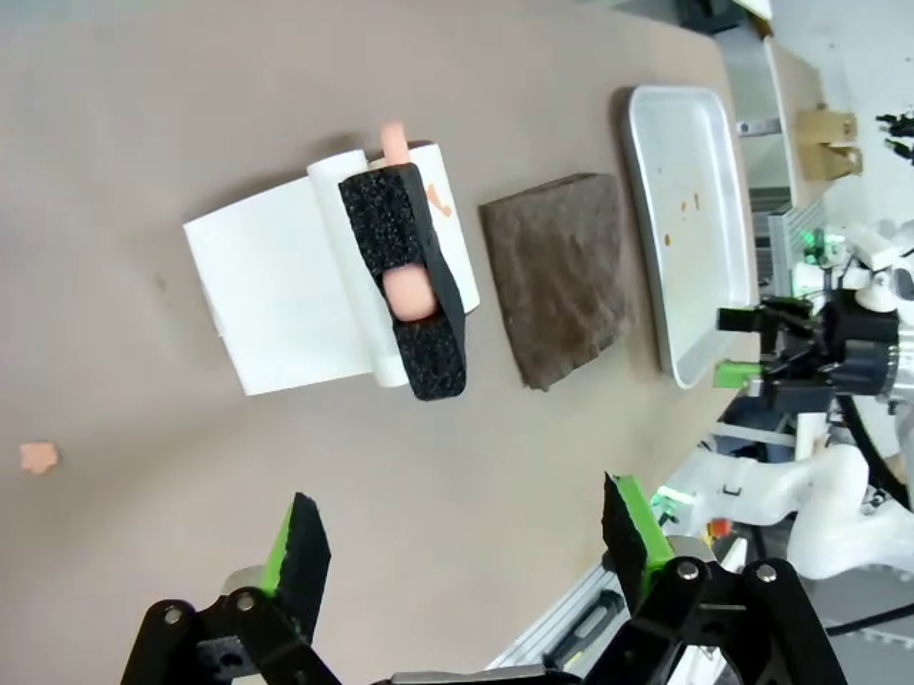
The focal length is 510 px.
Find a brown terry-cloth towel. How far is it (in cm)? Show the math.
Pixel: (553, 241)
Endpoints: (544, 184), (584, 363)
Size in the image = √((584 − 544)² + (363 − 184)²) = 183 px
True size ≈ 16.2 cm
Depth = focal length × true size / size in the image = 510 × 16.2 / 183 = 45.1 cm
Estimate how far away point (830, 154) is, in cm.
151.3
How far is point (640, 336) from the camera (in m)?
0.57
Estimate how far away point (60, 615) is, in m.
0.20
